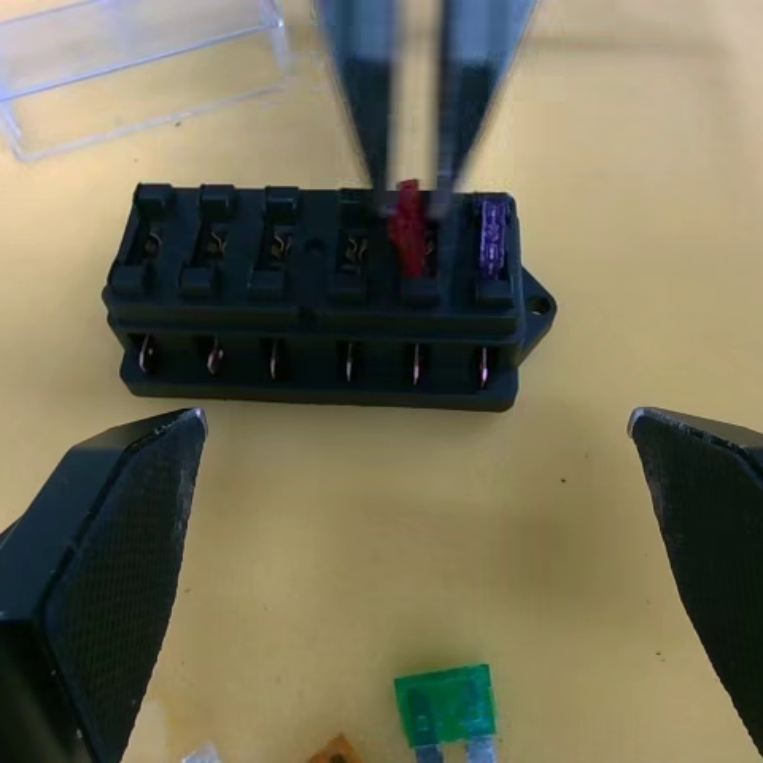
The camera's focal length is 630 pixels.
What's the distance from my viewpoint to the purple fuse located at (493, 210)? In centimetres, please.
13.0 centimetres.
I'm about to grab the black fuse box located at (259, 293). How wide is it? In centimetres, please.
4.6 centimetres.
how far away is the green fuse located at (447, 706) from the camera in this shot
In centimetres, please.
10.6 centimetres.
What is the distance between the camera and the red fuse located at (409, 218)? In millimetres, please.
124 millimetres.
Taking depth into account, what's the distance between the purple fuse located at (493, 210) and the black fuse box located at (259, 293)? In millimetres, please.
51 millimetres.
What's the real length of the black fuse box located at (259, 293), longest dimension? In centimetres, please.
9.8 centimetres.
